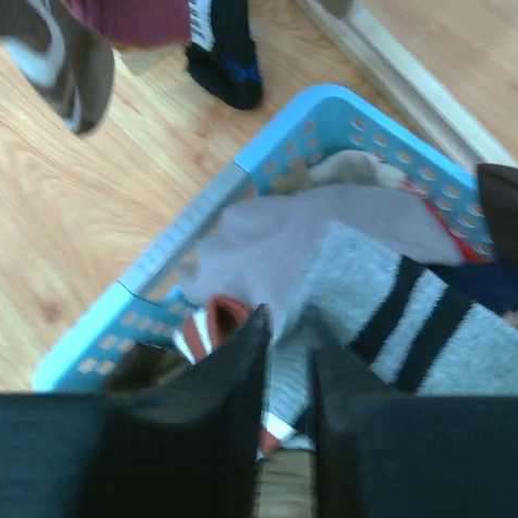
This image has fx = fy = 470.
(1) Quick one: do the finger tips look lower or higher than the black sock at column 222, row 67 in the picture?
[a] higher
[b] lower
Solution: [b]
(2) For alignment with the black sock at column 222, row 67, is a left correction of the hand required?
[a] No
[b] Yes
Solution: [b]
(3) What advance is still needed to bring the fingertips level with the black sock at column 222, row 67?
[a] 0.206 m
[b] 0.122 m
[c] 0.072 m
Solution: [a]
